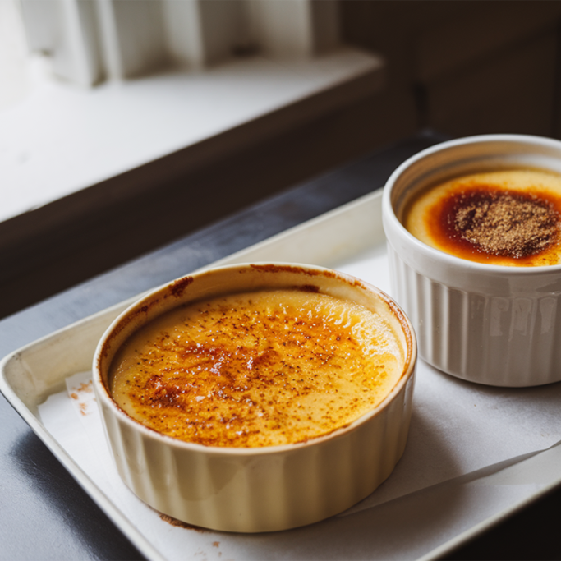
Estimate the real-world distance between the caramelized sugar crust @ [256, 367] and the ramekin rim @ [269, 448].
About 5 centimeters, straight-line.
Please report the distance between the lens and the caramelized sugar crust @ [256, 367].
The camera is 39 centimeters from the caramelized sugar crust @ [256, 367].
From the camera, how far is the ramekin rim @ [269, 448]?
I'd estimate 34 centimeters.
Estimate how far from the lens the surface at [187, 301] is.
Around 41 centimeters.
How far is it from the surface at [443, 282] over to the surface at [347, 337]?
My estimate is 4 centimeters.
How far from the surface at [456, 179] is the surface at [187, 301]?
About 13 centimeters, straight-line.
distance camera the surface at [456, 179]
Roughly 47 centimeters from the viewpoint.
